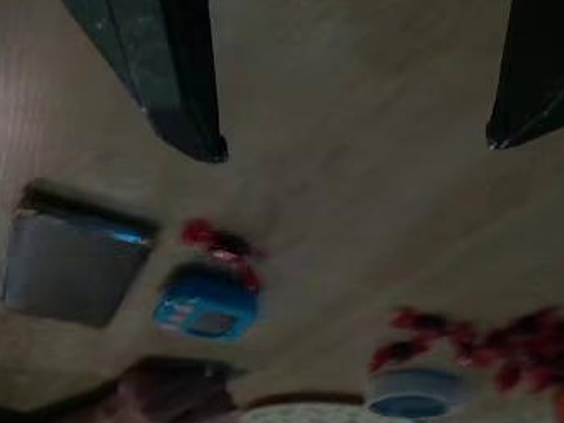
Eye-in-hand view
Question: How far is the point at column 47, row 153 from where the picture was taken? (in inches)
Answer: 11.6 inches

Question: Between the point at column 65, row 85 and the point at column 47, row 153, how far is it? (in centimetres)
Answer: 5.0 centimetres

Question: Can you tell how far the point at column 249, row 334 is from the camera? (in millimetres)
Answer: 482 millimetres

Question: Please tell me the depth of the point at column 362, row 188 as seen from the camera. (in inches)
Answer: 12.1 inches

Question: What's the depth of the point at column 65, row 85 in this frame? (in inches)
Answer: 10.0 inches

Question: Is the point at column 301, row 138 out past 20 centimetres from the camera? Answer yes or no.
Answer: yes

